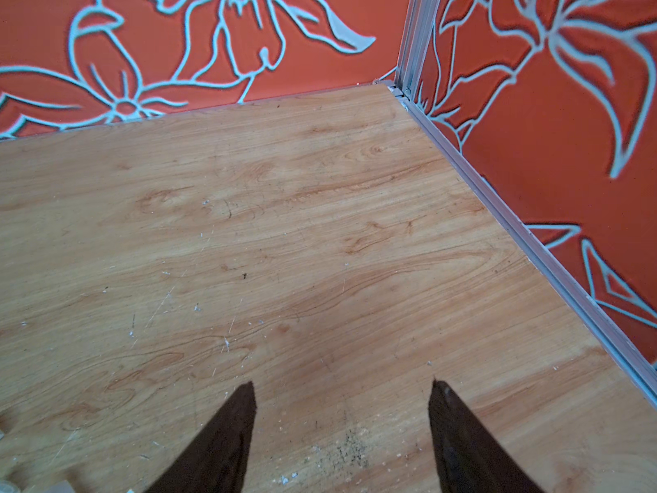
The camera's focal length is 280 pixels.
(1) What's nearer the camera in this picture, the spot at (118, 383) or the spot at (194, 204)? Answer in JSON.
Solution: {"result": "spot at (118, 383)"}
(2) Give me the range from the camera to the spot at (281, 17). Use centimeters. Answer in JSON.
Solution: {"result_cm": 38.9}
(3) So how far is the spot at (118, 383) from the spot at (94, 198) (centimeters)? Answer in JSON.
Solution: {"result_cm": 20.3}
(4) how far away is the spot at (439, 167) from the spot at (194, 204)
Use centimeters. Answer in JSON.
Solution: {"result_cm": 30.5}
